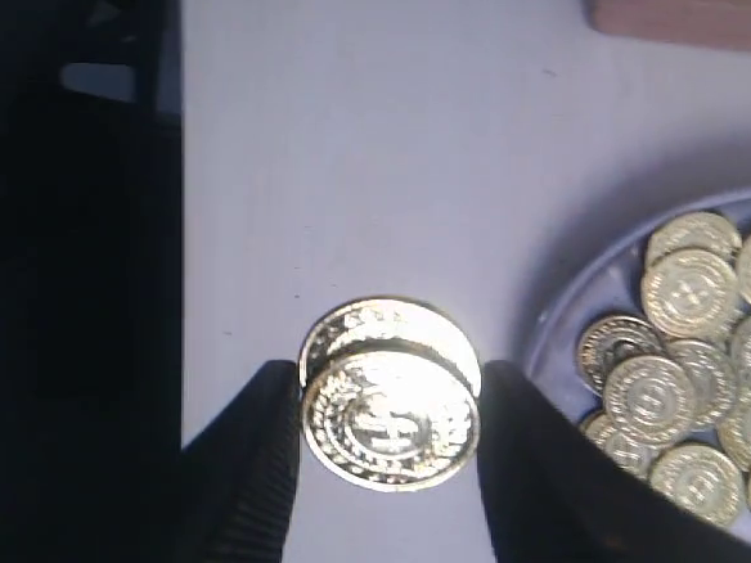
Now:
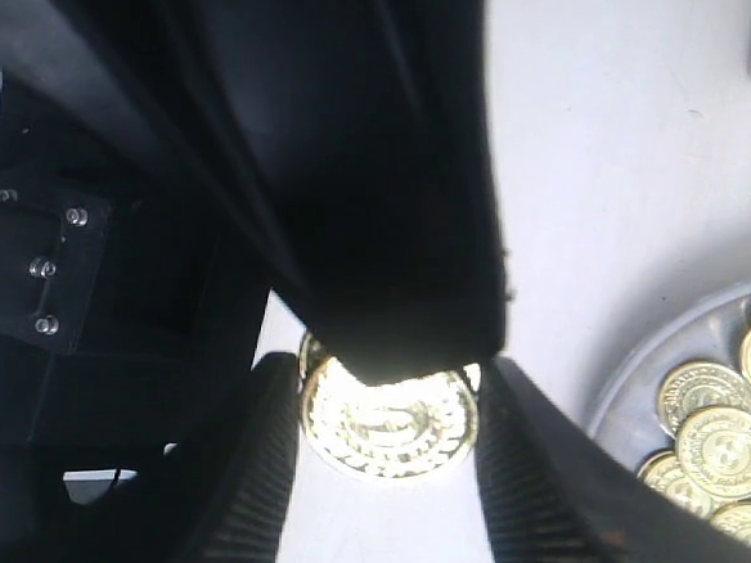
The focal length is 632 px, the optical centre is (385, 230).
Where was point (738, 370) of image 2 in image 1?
[644, 317]
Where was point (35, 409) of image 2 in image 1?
out of view
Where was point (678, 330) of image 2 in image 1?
[580, 290]
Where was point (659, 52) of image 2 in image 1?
[502, 21]
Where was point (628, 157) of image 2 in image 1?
[496, 131]
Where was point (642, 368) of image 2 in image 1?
[554, 335]
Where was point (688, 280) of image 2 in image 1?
[579, 239]
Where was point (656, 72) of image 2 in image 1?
[504, 42]
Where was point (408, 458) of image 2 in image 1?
moved
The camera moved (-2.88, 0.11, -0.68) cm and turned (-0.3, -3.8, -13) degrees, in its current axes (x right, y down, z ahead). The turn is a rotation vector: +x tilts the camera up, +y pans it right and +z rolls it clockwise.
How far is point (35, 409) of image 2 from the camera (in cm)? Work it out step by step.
Same point in image 1: out of view, so can't triangulate
Depth ≈ 33.5 cm
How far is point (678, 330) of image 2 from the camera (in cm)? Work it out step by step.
Same point in image 1: (580, 290)
Lens distortion: small
With the camera's turn undone = (580, 290) rotated by (0.3, 3.8, 13) degrees = (608, 336)
Parallax in x = 608 − 678 = -70 px
Pixels from centre = 608 − 385 = 223 px
Depth = (focal length × move right − pixels from centre × move ahead) ÷ parallax = (632 × (-2.88) − 223 × (-0.68)) ÷ (-70) = (-1820.16 − (-151.64)) ÷ (-70) = -1668.52 ÷ (-70) = 23.8 cm
